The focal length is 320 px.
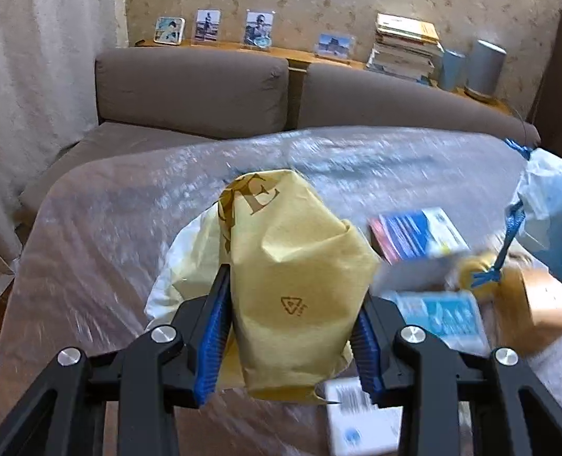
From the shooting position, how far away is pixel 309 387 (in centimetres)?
10.7

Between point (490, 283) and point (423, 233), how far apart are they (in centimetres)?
8.0

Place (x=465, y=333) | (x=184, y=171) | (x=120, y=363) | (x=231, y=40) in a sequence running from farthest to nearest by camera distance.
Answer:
(x=231, y=40)
(x=184, y=171)
(x=465, y=333)
(x=120, y=363)

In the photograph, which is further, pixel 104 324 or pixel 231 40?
pixel 231 40

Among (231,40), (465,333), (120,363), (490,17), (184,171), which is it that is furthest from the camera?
(231,40)

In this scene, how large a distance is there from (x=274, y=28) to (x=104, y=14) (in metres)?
0.854

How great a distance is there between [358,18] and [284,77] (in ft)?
1.400

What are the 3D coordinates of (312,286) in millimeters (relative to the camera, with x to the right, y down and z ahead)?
(10, 18, 100)

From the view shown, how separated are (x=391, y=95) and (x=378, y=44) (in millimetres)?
229

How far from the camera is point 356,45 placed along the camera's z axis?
3.832 feet

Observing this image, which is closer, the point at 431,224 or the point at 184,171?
the point at 431,224

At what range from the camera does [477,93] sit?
1.060m

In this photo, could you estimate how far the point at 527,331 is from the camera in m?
0.181

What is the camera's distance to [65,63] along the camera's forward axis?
1.026m

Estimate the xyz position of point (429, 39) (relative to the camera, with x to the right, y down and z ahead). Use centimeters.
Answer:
(55.0, -68.5, 94.9)

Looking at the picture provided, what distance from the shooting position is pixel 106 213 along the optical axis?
291 mm

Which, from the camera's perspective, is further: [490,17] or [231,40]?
[231,40]

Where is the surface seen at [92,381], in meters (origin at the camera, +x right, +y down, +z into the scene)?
(-0.050, 0.042, 0.069)

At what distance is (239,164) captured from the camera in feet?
1.164

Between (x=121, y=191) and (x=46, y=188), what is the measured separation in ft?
3.530

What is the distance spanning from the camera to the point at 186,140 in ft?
4.180

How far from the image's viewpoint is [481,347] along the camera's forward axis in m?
0.186

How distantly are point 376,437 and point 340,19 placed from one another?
1.395m
